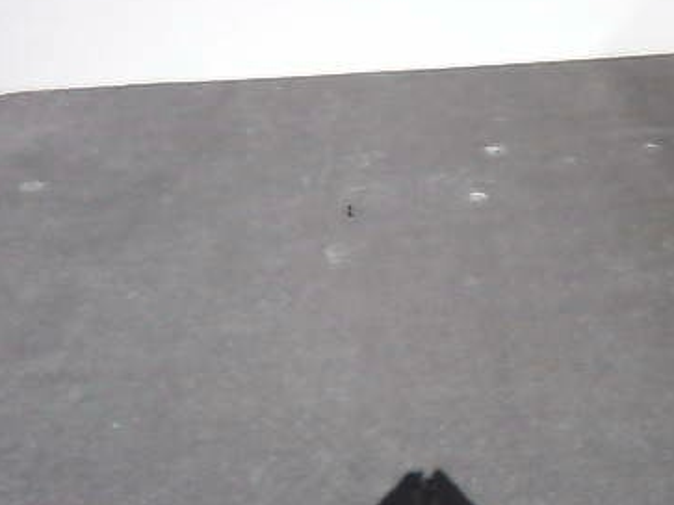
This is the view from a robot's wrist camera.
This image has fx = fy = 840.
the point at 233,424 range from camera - 337 millimeters.
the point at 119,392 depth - 366 millimeters.
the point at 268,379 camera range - 360 millimeters.
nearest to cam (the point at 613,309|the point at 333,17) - The point at 613,309.
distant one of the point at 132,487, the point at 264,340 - The point at 264,340.
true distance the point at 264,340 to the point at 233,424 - 59 millimeters.
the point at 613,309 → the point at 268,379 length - 160 millimeters.
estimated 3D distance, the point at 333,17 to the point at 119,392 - 442 millimeters.
